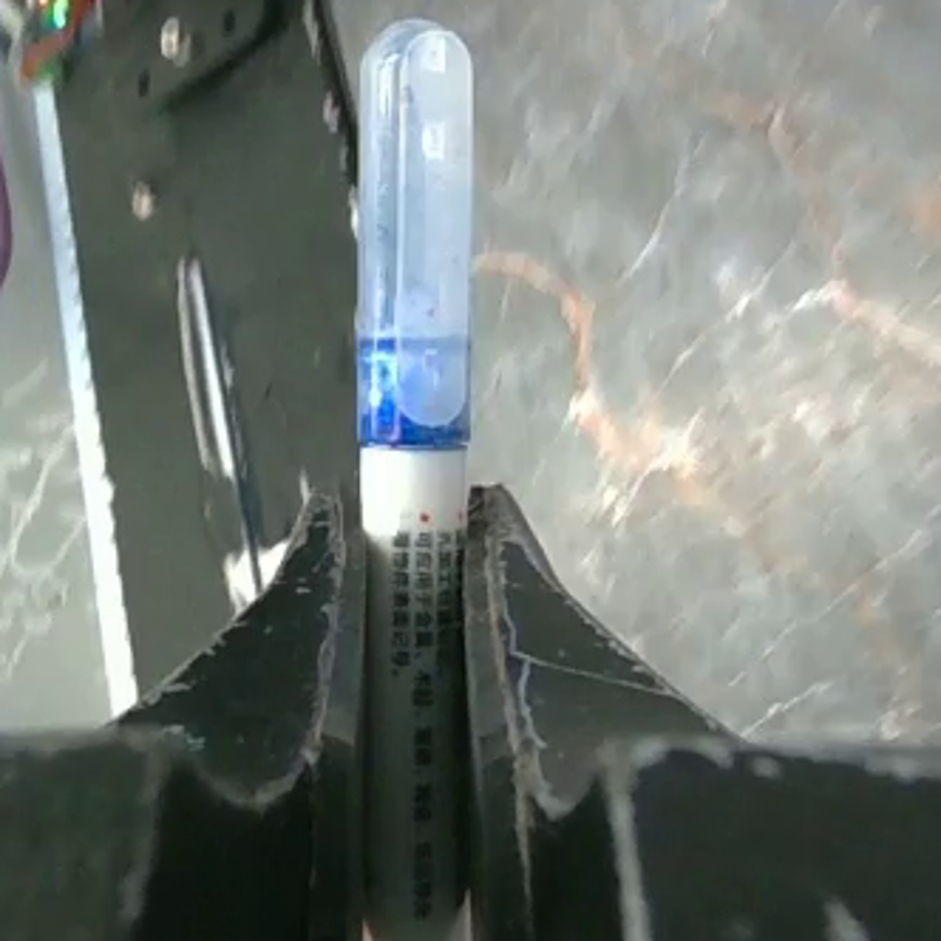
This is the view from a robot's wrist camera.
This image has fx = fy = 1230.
A ruler laid along the blue pen cap at pixel (415,63) would read about 4.2 centimetres.
The blue pen cap at pixel (415,63) is roughly 1.1 centimetres across.
